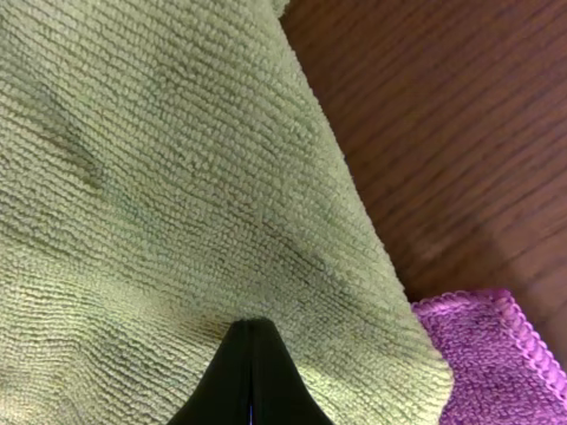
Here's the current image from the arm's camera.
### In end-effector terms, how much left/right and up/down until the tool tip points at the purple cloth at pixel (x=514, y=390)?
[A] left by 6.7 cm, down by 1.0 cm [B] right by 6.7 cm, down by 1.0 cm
B

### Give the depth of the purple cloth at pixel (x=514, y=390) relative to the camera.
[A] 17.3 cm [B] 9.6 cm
B

